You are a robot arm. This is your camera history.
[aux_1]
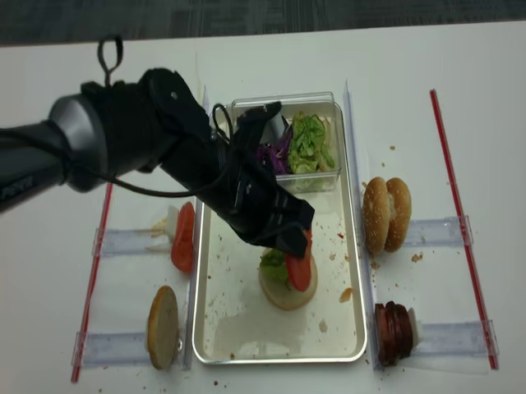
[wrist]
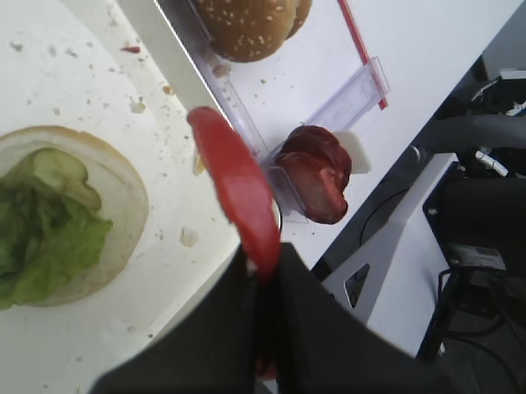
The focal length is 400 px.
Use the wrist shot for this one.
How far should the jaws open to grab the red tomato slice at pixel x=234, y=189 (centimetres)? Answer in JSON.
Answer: {"estimate_cm": 1.3}
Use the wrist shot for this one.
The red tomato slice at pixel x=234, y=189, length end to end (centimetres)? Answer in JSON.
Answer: {"estimate_cm": 4.6}
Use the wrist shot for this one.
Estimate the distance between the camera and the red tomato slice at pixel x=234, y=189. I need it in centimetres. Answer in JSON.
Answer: {"estimate_cm": 9.4}
